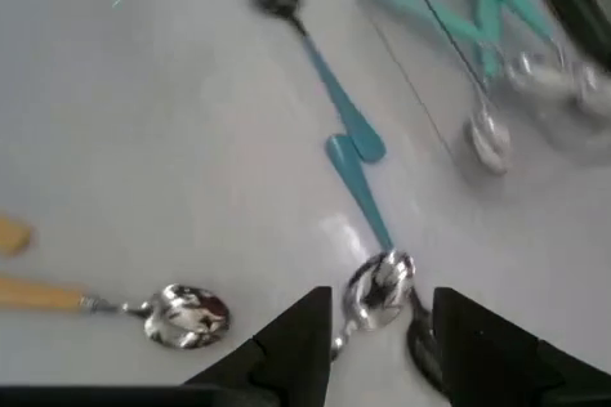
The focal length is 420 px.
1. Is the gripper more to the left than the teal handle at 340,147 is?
nope
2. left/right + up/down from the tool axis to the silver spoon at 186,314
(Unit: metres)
left: 0.111 m; down: 0.086 m
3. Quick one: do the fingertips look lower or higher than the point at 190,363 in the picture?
higher
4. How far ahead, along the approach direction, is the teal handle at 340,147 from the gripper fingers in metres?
~0.219 m
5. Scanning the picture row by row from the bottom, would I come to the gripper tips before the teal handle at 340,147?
yep
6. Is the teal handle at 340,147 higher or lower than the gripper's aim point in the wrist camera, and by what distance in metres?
up: 0.007 m
